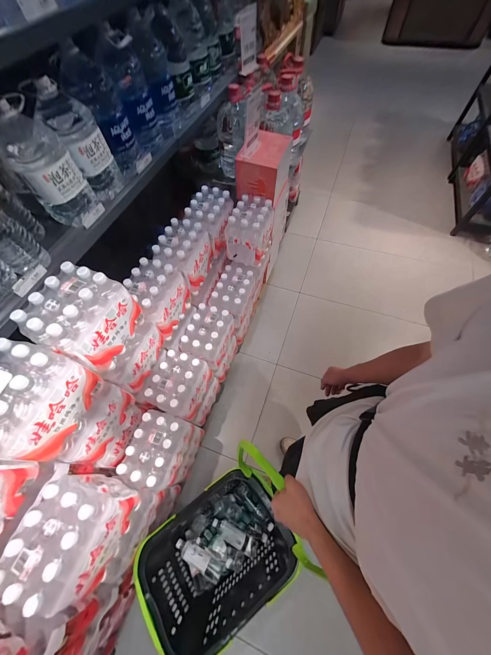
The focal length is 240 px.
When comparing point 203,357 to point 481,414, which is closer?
point 481,414

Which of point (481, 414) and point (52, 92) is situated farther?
point (52, 92)

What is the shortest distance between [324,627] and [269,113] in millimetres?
2438

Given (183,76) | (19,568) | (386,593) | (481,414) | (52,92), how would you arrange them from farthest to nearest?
(183,76) → (52,92) → (19,568) → (386,593) → (481,414)

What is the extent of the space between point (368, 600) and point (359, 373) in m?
0.403

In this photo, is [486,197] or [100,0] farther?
[486,197]

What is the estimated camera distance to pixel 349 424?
460 millimetres

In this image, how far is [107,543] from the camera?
69.4cm

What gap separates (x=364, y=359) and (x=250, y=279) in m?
0.954

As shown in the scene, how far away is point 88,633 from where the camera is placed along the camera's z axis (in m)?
0.704

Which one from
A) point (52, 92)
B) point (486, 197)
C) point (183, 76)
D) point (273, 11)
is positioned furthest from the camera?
point (486, 197)

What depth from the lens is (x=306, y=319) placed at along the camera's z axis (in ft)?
5.824

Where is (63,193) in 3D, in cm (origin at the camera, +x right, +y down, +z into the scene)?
(-52.3, -38.9, 69.2)

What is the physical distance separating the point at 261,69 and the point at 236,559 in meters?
2.474

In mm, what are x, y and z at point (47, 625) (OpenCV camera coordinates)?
(-465, 698, 582)

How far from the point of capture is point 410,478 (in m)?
0.249

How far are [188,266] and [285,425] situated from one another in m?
1.042

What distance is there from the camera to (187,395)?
1043 millimetres

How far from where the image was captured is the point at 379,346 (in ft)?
5.348

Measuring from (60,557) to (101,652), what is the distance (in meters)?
0.695

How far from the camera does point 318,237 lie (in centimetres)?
207.6

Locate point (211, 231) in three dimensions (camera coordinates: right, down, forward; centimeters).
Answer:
(-16.5, -46.4, 116.1)

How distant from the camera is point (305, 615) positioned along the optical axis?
3.629 ft
